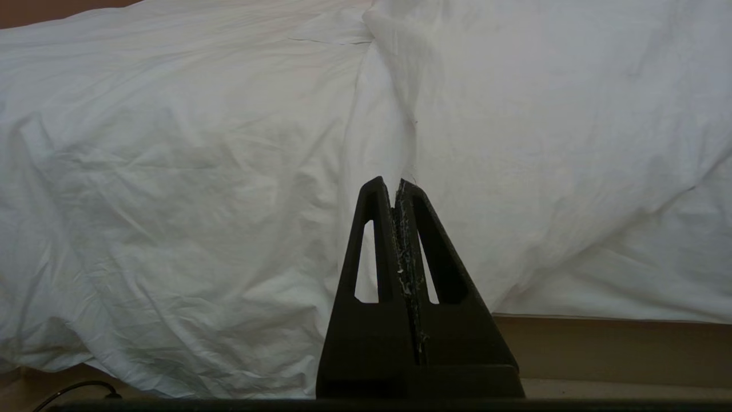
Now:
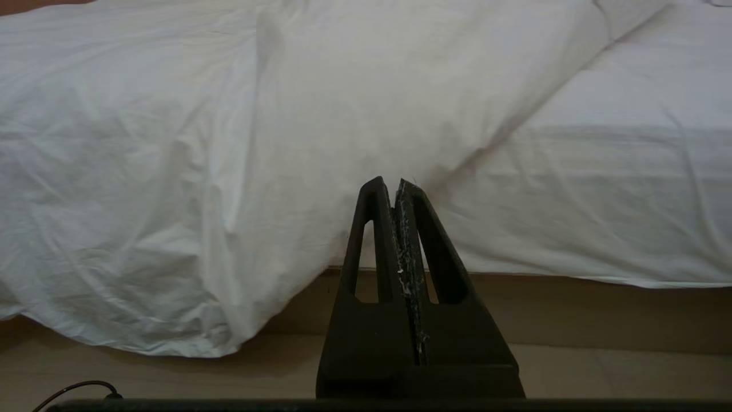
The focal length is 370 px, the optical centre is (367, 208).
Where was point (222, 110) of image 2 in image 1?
[356, 136]
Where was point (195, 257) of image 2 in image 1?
[313, 309]
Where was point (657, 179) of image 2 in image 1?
out of view
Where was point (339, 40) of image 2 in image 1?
[508, 53]
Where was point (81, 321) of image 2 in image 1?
[158, 373]
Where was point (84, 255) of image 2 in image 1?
[176, 304]
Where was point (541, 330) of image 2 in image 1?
[658, 370]
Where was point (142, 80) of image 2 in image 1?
[249, 98]
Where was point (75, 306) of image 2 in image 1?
[155, 358]
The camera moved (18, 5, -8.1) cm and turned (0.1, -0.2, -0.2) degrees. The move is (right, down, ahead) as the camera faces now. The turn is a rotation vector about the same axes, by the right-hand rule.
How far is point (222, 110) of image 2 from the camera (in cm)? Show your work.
Match in image 1: (356, 136)
Lens distortion: small
Without the rotation = (356, 136) rotated by (-0.1, 0.2, 0.2) degrees = (358, 137)
Shift in x = 358 - 222 = 136 px
Pixels from centre = 358 - 367 = -9 px
Depth = (focal length * move right - pixels from centre * move ahead) / shift = (370 * 18 - (-9) * (-8.1)) / 136 = (6660 - 72.9) / 136 = 6587.1 / 136 = 48.4 cm
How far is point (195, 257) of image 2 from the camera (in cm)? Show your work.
Match in image 1: (313, 309)
Lens distortion: small
Without the rotation = (313, 309) rotated by (-0.1, 0.2, 0.2) degrees = (314, 309)
Shift in x = 314 - 195 = 119 px
Pixels from centre = 314 - 367 = -53 px
Depth = (focal length * move right - pixels from centre * move ahead) / shift = (370 * 18 - (-53) * (-8.1)) / 119 = (6660 - 429.3) / 119 = 6230.7 / 119 = 52.4 cm
